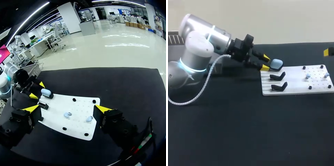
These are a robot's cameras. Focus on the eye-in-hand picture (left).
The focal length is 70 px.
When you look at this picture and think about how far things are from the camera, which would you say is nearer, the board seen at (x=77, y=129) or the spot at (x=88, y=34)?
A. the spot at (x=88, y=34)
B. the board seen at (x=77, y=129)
B
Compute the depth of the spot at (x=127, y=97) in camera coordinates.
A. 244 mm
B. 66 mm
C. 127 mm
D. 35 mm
A
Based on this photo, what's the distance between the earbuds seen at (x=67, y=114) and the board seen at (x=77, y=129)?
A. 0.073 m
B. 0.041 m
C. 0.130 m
A
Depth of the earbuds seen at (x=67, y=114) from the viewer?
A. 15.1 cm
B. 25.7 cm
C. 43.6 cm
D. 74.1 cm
B
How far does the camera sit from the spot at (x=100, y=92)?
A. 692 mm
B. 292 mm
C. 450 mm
B
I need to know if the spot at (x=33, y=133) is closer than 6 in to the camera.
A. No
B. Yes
A
